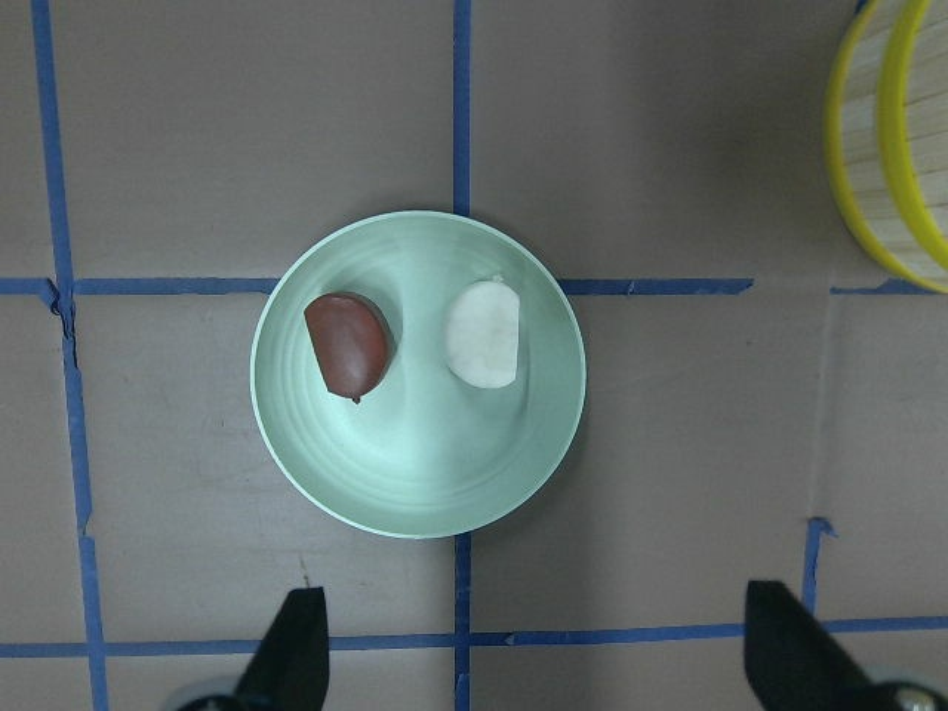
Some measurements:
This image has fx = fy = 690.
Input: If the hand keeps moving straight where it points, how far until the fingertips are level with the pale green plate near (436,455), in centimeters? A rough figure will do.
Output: 28 centimeters
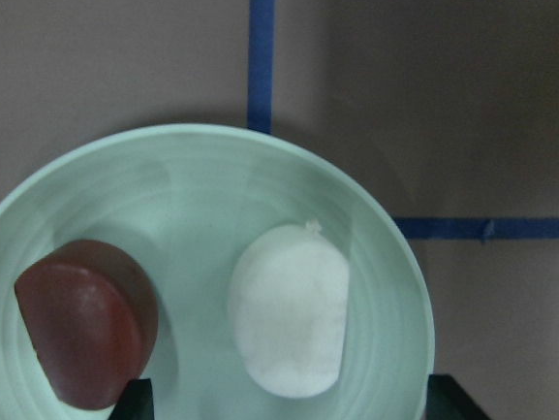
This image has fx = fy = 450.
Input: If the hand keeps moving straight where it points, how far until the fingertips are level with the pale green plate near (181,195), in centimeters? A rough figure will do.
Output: 3 centimeters
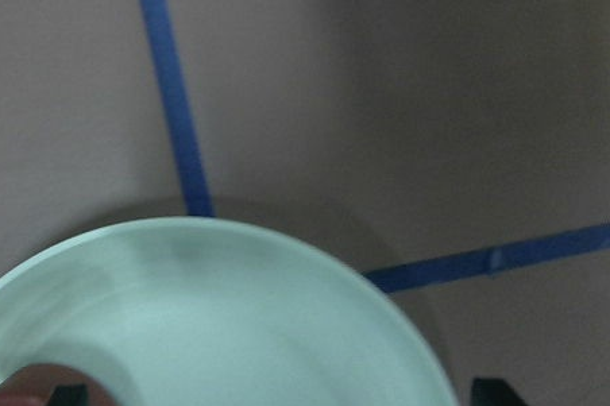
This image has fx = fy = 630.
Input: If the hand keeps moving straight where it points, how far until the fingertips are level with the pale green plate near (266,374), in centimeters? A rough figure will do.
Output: 7 centimeters
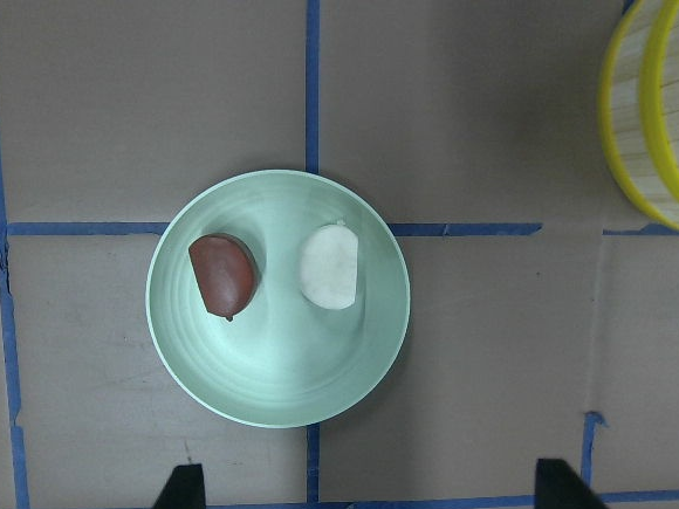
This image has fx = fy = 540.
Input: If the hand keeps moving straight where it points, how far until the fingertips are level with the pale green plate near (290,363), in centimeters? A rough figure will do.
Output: 28 centimeters
